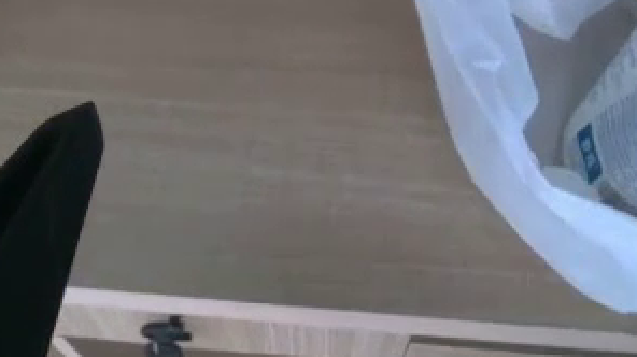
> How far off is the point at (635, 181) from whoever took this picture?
About 368 millimetres.
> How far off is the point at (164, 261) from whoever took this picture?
About 388 millimetres.
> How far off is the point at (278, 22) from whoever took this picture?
About 479 millimetres.
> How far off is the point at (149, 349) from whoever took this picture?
About 441 millimetres.
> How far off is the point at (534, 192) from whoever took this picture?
About 332 millimetres.
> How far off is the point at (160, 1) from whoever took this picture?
About 486 millimetres.
